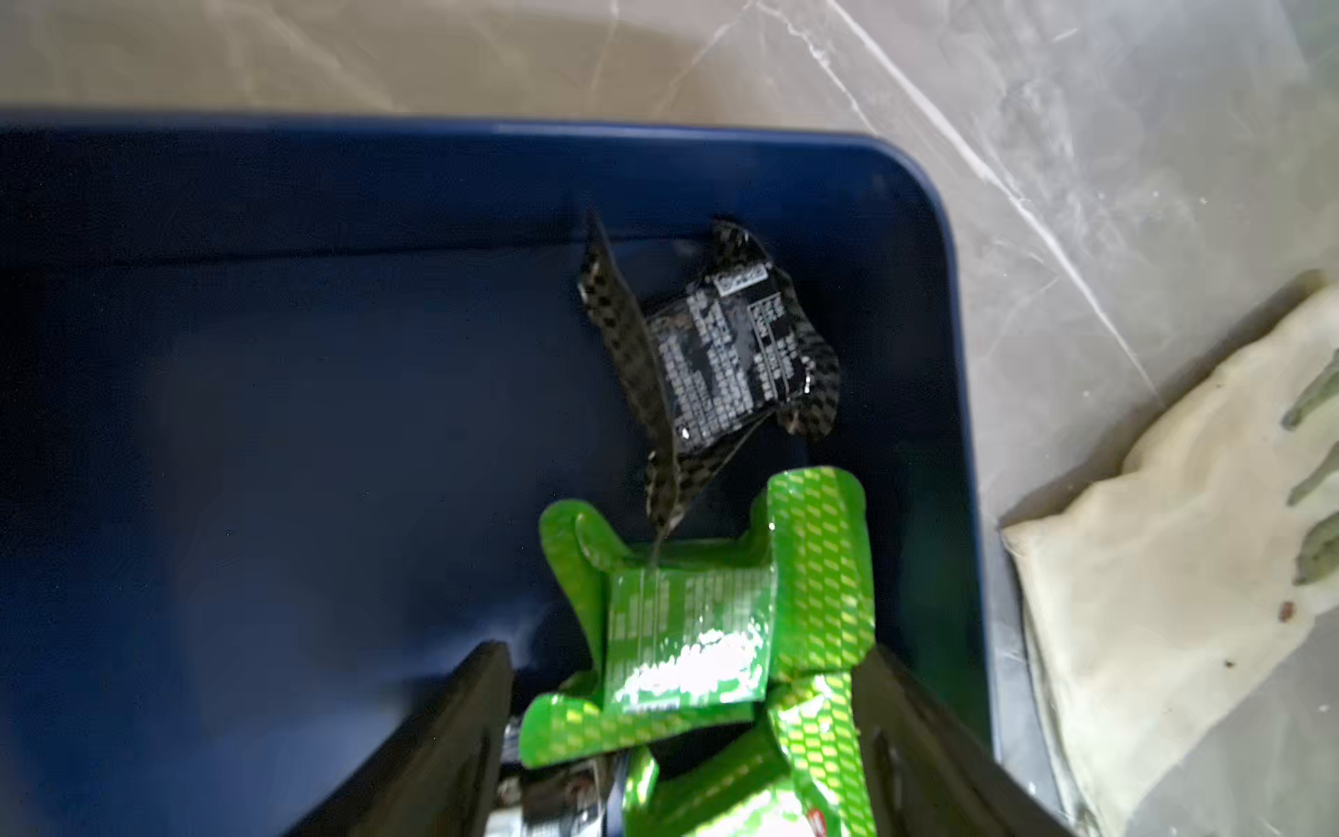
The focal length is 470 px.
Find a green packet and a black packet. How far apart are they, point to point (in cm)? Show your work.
Green packet: at (783, 782), depth ≈ 10.8 cm
Black packet: at (727, 358), depth ≈ 10.7 cm
Gap across the image ≈ 9.3 cm
Depth gap = 10.8 − 10.7 = 0.1 cm
Total distance = √(gap across the image² + depth gap²) = √(9.3² + 0.1²) = 9.3 cm
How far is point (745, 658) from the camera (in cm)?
10.8
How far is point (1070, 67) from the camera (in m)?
0.178
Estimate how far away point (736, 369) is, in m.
0.108
